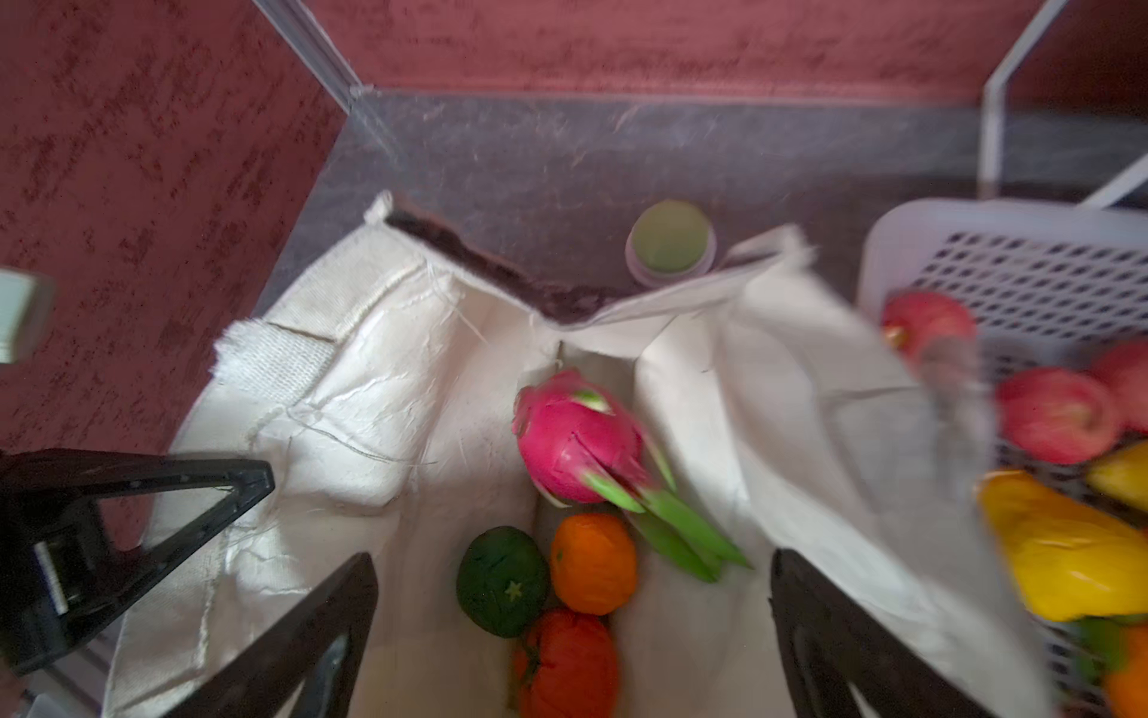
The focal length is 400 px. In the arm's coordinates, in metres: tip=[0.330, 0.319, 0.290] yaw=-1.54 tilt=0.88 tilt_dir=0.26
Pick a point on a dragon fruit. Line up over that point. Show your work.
Dragon fruit: at (580, 435)
Spot straight below the gripper: (643, 538)
Error right in the image: about -0.035 m
Error up in the image: about 0.063 m
Image right, in the arm's axes = (cos(yaw), sin(yaw)) = (cos(-1.54), sin(-1.54)) = (0.031, -1.000)
Image up, in the arm's axes = (-sin(yaw), cos(yaw)) = (1.000, 0.031)
Move = error right * image right + error up * image up = -0.035 * (0.031, -1.000) + 0.063 * (1.000, 0.031) = (0.062, 0.037) m
Goal = tip + move = (0.330, 0.319) + (0.062, 0.037) = (0.392, 0.356) m
Distance to move = sqrt(0.062^2 + 0.037^2) = 0.072 m
Already lined up (within 0.02 m)? 0.072 >= 0.02, so no
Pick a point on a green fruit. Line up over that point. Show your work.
Green fruit: at (504, 572)
Spot straight below the gripper: (643, 538)
Error right in the image: about -0.096 m
Error up in the image: about -0.019 m
Image right, in the arm's axes = (cos(yaw), sin(yaw)) = (cos(-1.54), sin(-1.54)) = (0.031, -1.000)
Image up, in the arm's axes = (-sin(yaw), cos(yaw)) = (1.000, 0.031)
Move = error right * image right + error up * image up = -0.096 * (0.031, -1.000) + (-0.019) * (1.000, 0.031) = (-0.022, 0.095) m
Goal = tip + move = (0.330, 0.319) + (-0.022, 0.095) = (0.308, 0.414) m
Distance to move = sqrt((-0.022)^2 + 0.095^2) = 0.098 m
Already lined up (within 0.02 m)? 0.098 >= 0.02, so no
